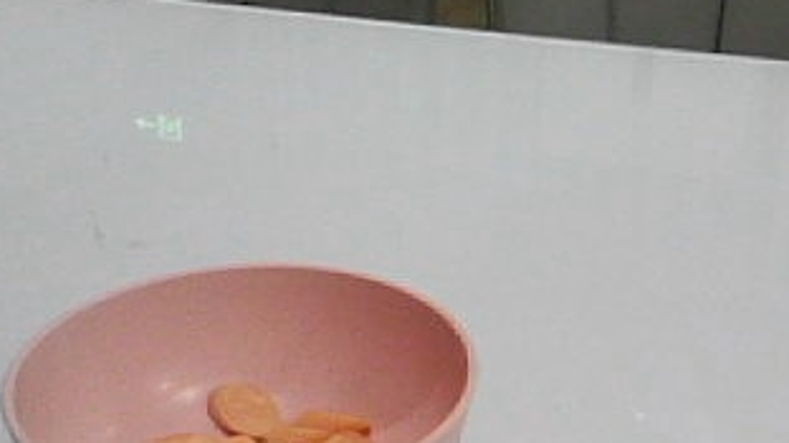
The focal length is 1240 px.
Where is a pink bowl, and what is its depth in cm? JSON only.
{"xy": [125, 368], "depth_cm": 39.9}
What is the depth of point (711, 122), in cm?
77.2
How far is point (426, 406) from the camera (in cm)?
40.8
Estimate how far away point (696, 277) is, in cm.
57.6
